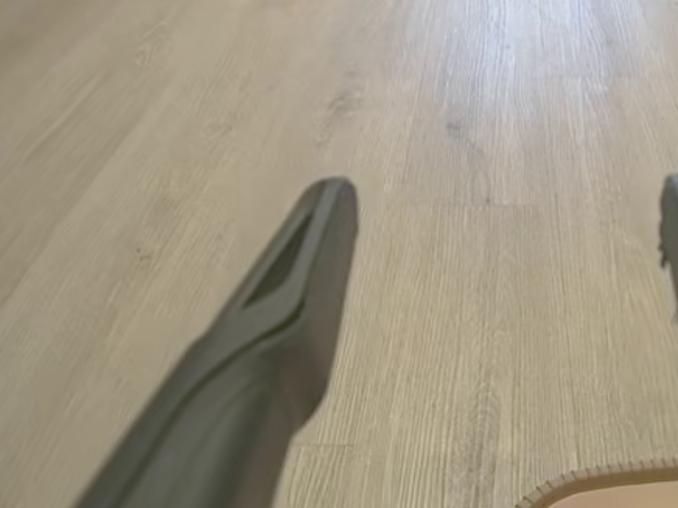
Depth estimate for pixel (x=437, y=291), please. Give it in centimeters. 79.1 centimeters
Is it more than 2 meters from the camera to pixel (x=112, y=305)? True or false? False
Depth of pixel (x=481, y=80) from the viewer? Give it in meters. 1.088 meters
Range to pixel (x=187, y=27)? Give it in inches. 51.6 inches
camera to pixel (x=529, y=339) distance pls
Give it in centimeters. 72.7 centimeters
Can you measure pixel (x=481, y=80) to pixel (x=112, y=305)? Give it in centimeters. 56.7 centimeters
